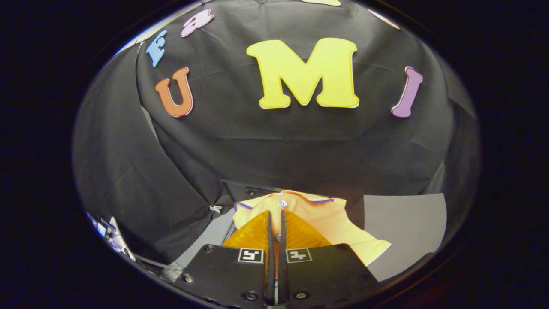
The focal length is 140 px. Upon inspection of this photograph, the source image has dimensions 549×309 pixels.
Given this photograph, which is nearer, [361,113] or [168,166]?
[361,113]

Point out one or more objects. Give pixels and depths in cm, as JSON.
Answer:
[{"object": "yellow-orange polo shirt", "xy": [330, 222], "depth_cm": 12.8}, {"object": "dark flat panel", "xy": [240, 189], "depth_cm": 38.5}]

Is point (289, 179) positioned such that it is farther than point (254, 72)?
Yes

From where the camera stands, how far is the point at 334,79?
14.15 inches

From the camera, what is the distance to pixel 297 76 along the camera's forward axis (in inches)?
15.00

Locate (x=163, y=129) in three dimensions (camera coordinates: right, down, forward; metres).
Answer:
(-0.823, -0.221, 0.704)

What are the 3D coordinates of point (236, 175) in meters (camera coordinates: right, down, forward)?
(-0.294, 0.153, 0.933)

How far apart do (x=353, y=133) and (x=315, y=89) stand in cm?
27.1

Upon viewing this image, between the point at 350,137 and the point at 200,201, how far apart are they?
1.30 meters

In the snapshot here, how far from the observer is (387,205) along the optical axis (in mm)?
239

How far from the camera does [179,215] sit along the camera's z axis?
90.6 centimetres

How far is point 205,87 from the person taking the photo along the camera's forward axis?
46.7 centimetres

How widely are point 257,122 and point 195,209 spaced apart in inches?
44.37

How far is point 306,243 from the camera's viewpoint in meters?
0.08

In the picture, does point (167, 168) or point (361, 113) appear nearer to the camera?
point (361, 113)

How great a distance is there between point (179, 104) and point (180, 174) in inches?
24.10

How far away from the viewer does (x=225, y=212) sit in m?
1.23

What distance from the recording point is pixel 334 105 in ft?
1.43
